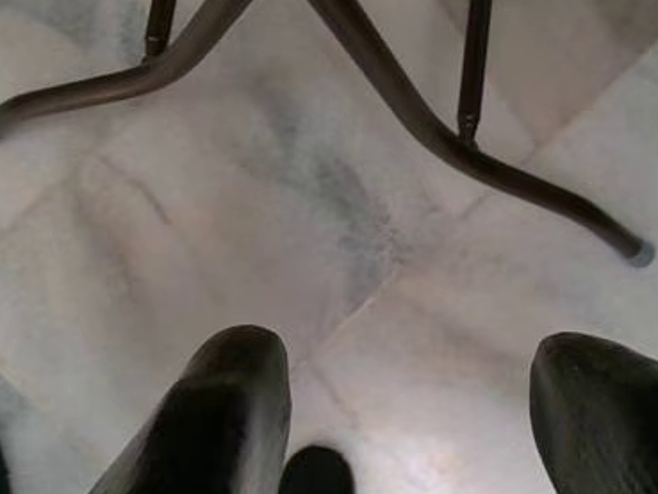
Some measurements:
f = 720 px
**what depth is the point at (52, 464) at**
25.0 inches

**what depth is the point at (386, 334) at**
26.0 inches

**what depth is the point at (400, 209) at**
27.0 inches

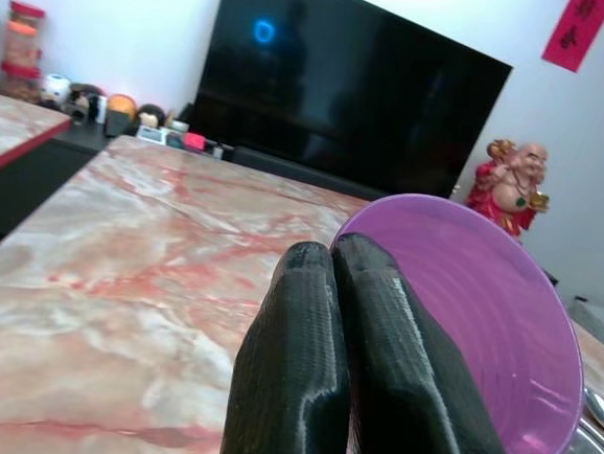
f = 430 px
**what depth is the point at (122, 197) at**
23.6 inches

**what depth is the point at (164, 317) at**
15.3 inches

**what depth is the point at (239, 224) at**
25.6 inches

